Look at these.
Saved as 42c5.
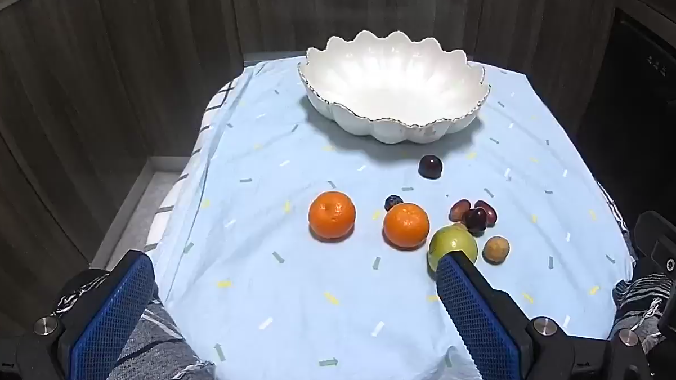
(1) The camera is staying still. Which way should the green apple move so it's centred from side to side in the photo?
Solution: left
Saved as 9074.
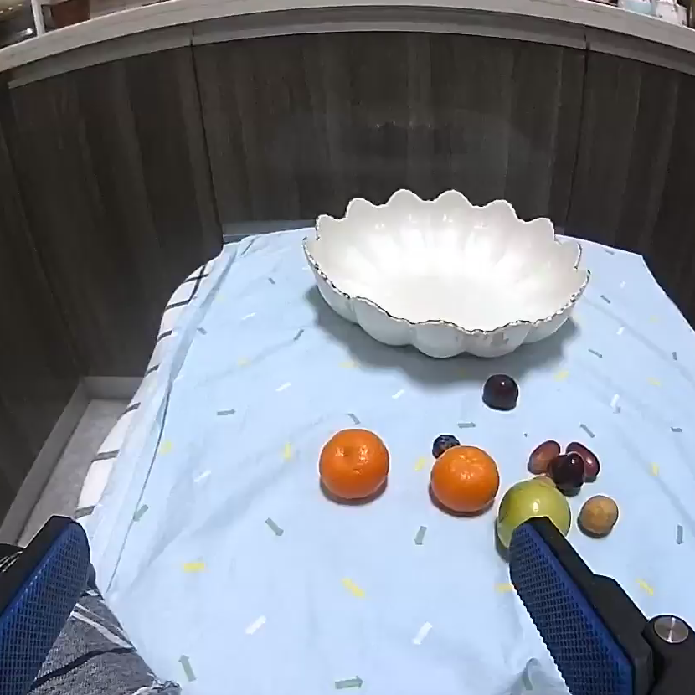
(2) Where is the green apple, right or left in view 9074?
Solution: right
